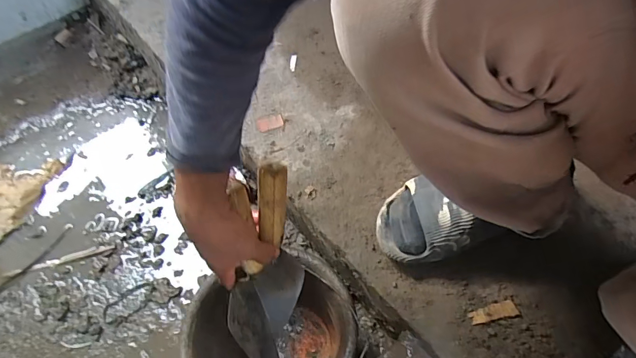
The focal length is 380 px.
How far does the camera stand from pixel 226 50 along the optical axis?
311 millimetres

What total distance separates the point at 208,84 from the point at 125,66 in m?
1.074

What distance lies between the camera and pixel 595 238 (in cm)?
54.4

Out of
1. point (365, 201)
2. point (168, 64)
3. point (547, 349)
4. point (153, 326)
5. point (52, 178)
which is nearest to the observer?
point (168, 64)

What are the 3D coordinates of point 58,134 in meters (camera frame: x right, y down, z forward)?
(-0.750, -0.130, 1.113)

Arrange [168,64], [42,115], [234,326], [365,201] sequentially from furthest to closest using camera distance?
[42,115]
[365,201]
[234,326]
[168,64]

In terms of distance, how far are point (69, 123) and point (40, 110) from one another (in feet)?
0.475

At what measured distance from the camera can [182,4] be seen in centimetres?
29.0

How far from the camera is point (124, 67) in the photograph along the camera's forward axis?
1226 mm

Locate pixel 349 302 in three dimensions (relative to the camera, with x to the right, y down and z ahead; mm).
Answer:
(45, 177, 552)

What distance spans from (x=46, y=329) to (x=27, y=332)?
41mm

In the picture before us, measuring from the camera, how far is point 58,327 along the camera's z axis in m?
0.771

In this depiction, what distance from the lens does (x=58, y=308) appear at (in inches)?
31.30

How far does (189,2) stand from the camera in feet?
0.944

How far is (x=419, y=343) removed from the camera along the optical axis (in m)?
0.494

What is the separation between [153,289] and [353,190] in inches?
19.14

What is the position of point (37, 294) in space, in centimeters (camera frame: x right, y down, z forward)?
(-59.8, 24.6, 82.1)

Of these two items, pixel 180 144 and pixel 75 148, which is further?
pixel 75 148

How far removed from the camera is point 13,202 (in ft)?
3.253

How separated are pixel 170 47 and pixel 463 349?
46.1 centimetres

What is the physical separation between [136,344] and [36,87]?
99.3 cm

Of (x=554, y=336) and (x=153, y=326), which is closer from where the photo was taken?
(x=554, y=336)
